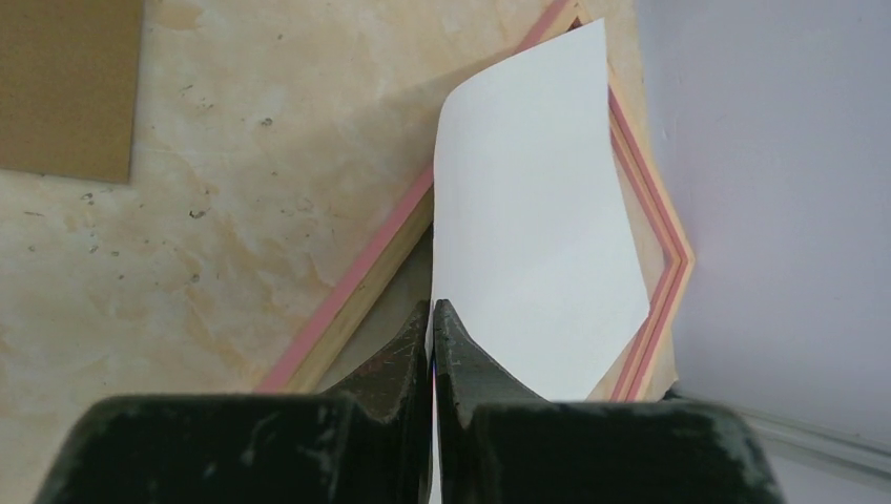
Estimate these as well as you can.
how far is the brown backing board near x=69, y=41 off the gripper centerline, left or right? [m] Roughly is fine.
left by 0.14
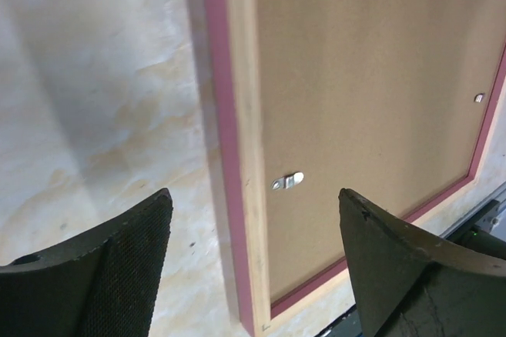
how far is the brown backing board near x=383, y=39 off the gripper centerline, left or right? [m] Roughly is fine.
right by 0.09
